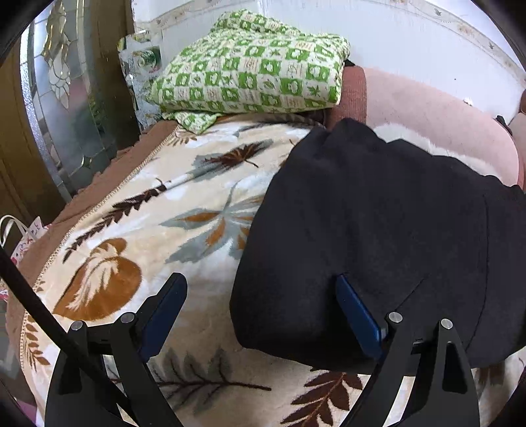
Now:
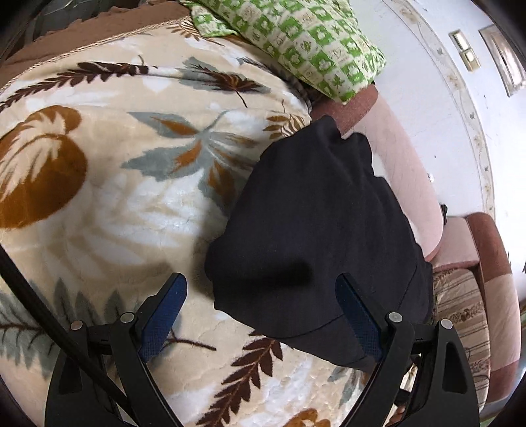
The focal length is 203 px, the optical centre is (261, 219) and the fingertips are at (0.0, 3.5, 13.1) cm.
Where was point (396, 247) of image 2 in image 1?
[447, 198]
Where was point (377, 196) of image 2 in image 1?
[396, 163]
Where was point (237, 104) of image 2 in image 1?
[248, 170]
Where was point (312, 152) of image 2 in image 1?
[290, 174]
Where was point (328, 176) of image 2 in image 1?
[311, 185]
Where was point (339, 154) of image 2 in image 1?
[321, 157]
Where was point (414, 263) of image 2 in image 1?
[482, 200]
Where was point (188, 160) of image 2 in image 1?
[217, 237]
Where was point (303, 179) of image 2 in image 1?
[287, 203]
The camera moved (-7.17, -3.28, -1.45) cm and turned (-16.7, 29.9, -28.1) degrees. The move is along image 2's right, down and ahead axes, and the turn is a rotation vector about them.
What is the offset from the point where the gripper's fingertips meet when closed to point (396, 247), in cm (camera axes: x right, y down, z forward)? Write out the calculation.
In image 1: (447, 198)
Lens distortion: large, but it has little effect on this depth
Corrected for the turn = (447, 198) rotated by (16.7, -29.9, 28.1) degrees = (314, 198)
Disparity in x = 314 - 396 = -82 px
Pixels from centre = 314 - 261 = 53 px
Depth = (focal length * move right - pixels from centre * move ahead) / disparity = (203 * (-7.17) - 53 * (-1.45)) / (-82) = (-1455.51 - (-76.85)) / (-82) = -1378.66 / (-82) = 16.8 cm
Right of the camera ≈ 13.4 cm
Down from the camera ≈ 2.8 cm
From the fingertips = (right, down, depth) - fingertips = (13.4, 2.8, 16.8) - (0.0, 3.5, 13.1) = (13.4, -0.7, 3.7) cm
Would the fingertips close on that exact spot? no
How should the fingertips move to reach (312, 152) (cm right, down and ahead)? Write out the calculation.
In image 1: (290, 174)
Lens distortion: small
Corrected for the turn = (290, 174) rotated by (16.7, -29.9, 28.1) degrees = (219, 99)
Disparity in x = 219 - 312 = -93 px
Pixels from centre = 219 - 261 = -42 px
Depth = (focal length * move right - pixels from centre * move ahead) / disparity = (203 * (-7.17) - (-42) * (-1.45)) / (-93) = (-1455.51 - 60.9) / (-93) = -1516.41 / (-93) = 16.3 cm
Right of the camera ≈ 4.4 cm
Down from the camera ≈ -5.7 cm
From the fingertips = (right, down, depth) - fingertips = (4.4, -5.7, 16.3) - (0.0, 3.5, 13.1) = (4.4, -9.2, 3.2) cm
Would the fingertips close on that exact spot? no
